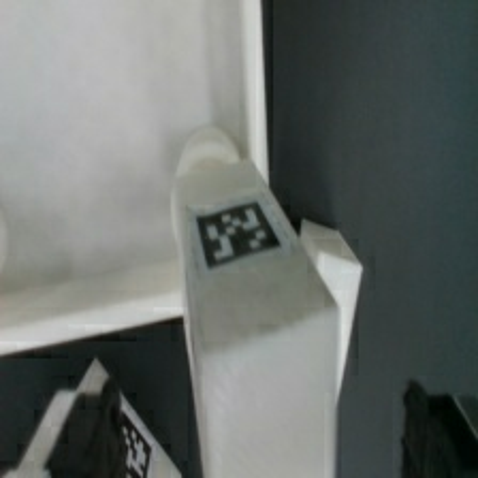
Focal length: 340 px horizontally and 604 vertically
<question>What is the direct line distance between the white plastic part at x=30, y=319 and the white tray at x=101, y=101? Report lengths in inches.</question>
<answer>2.4 inches.</answer>
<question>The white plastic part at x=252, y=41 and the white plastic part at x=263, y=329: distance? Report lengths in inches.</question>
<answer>4.2 inches.</answer>
